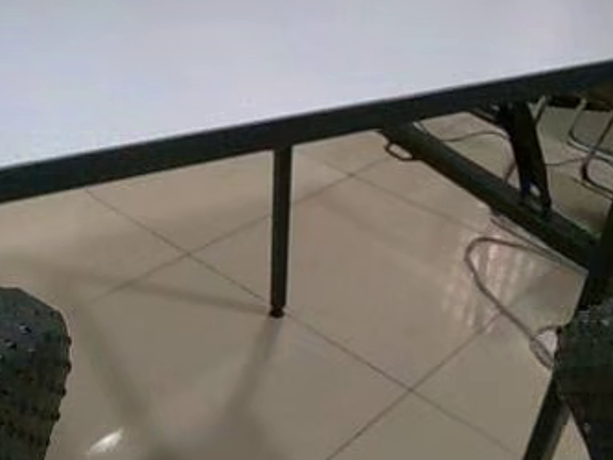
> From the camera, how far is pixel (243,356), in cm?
Roughly 120.7 cm
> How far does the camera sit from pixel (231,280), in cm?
Roughly 137.8 cm
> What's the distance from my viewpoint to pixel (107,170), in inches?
Roughly 11.9 in
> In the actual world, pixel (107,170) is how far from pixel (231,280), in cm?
Roughly 108.5 cm
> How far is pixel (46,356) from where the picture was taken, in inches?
Roughly 3.4 in
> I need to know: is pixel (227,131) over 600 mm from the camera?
No
